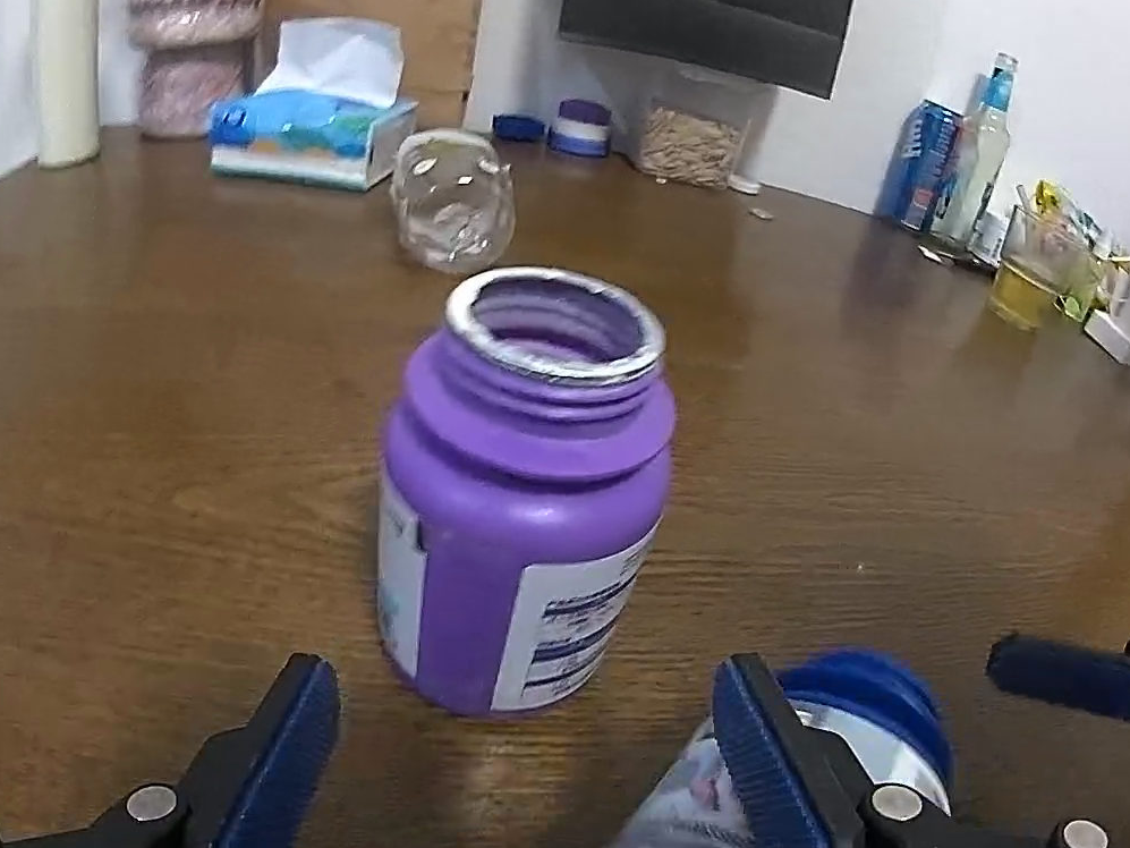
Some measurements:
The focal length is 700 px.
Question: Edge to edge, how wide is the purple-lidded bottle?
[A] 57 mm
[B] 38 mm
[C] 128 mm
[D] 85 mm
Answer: A

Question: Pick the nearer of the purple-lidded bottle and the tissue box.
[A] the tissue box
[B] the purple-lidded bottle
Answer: B

